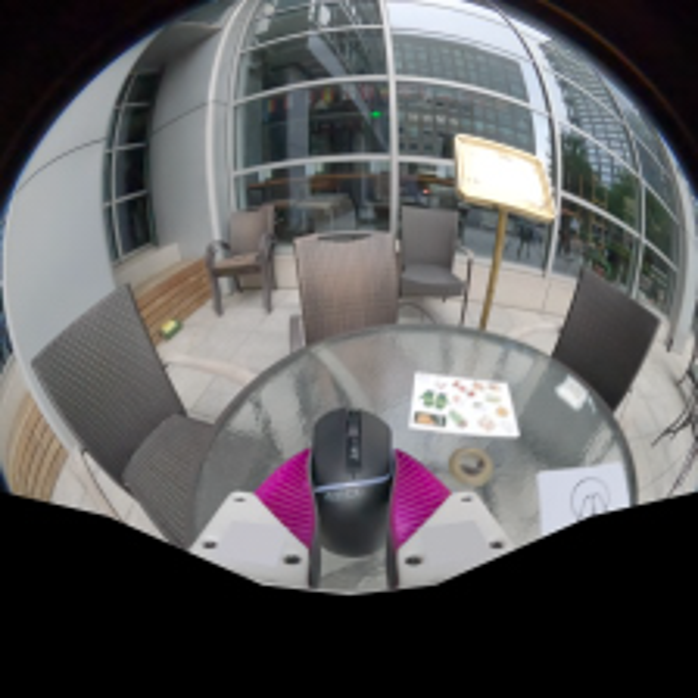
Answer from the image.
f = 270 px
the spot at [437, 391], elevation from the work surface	0 cm
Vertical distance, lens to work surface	38 cm
